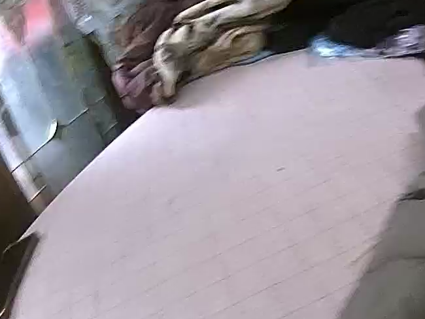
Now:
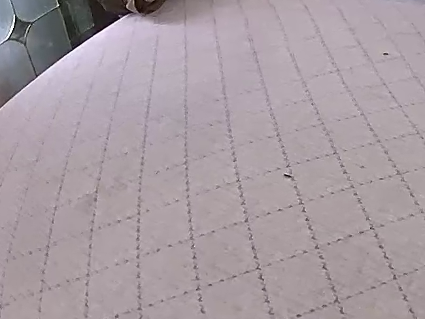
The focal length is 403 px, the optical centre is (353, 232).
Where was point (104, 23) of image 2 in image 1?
[130, 118]
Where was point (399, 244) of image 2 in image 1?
[342, 185]
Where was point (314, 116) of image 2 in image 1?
[291, 141]
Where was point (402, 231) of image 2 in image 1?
[343, 180]
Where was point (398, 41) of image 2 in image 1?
[338, 90]
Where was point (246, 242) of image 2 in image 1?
[263, 200]
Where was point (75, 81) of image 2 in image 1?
[132, 152]
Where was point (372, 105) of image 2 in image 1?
[324, 129]
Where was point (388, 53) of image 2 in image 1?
[332, 99]
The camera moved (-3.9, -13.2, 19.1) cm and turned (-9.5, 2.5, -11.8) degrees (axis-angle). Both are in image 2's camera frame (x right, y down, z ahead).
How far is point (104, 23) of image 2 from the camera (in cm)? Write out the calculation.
In image 1: (130, 118)
Lens distortion: too large to triangulate
Depth ≈ 68.9 cm
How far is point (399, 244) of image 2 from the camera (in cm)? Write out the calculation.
In image 1: (342, 185)
Lens distortion: small
Without the rotation = (342, 185) rotated by (9.5, -2.5, 11.8) degrees = (341, 112)
Disparity in y = 112 - 244 = -132 px
Pixels from centre = 112 - 232 = -120 px
Depth = (focal length × move down - pixels from centre × move ahead) / disparity = (403 × (-13.2) - (-120) × 19.1) / (-132) = (-5319.6 - (-2292)) / (-132) = -3027.6 / (-132) = 22.9 cm
